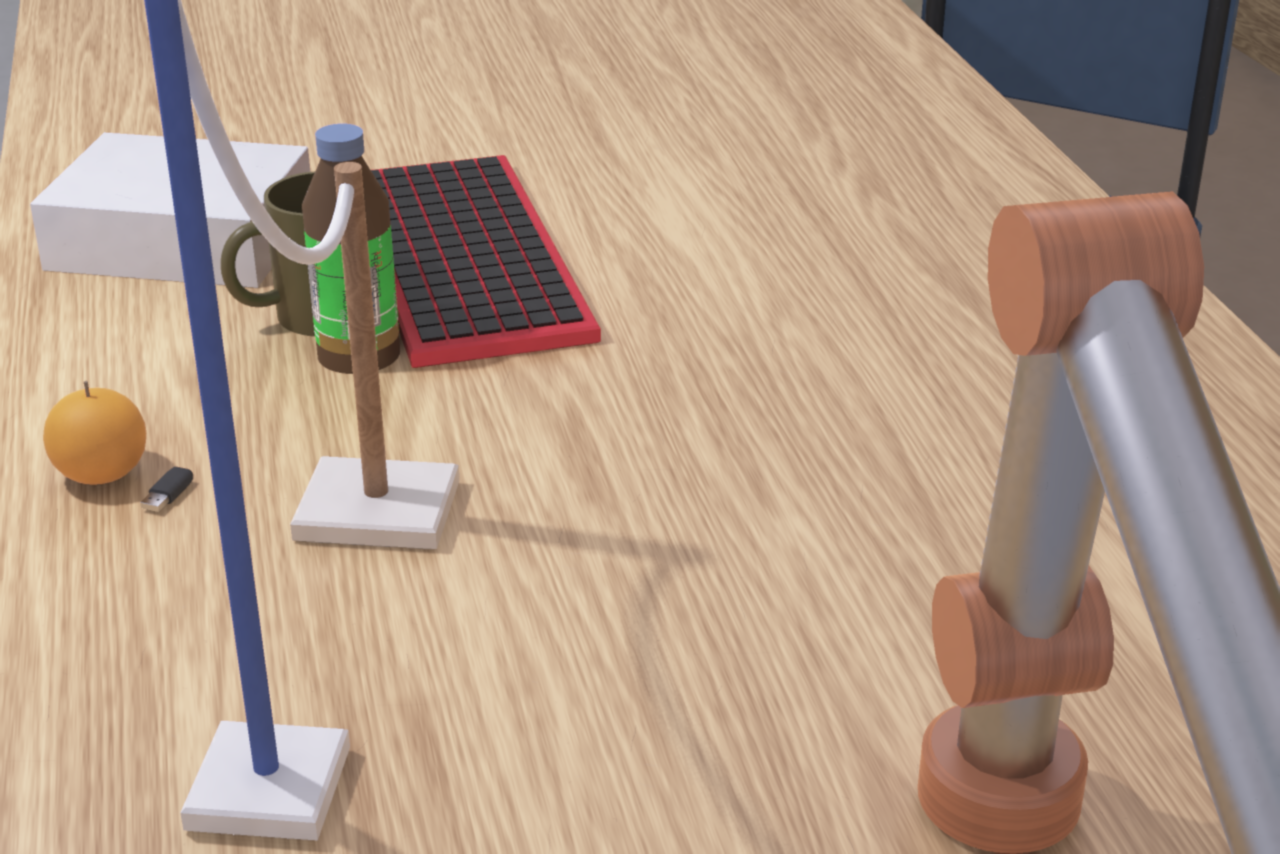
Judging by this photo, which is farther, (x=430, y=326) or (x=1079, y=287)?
(x=430, y=326)

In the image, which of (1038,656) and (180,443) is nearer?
(1038,656)

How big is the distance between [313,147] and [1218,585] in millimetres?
1078

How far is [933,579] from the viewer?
106.0 cm

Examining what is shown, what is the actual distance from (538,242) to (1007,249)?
0.688 metres

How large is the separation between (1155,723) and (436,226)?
2.229ft

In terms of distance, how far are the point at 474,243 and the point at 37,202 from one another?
0.312m

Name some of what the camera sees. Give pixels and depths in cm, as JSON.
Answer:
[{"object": "bottle", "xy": [330, 270], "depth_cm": 121.6}, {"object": "plug", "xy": [167, 488], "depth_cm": 112.1}]

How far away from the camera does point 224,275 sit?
4.169ft

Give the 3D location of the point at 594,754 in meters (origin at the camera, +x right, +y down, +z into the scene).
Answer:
(-0.022, 0.162, 0.936)

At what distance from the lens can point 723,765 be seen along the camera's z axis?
0.929 m

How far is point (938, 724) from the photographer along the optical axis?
90.2 cm

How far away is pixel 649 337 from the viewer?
129.8 centimetres

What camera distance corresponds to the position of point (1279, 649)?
0.635 m

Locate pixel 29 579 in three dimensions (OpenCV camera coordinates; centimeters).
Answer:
(-34.2, 8.5, 106.0)

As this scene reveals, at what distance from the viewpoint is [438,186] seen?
147.5cm

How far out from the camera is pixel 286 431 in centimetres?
119.4

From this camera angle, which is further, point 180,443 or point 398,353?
point 398,353
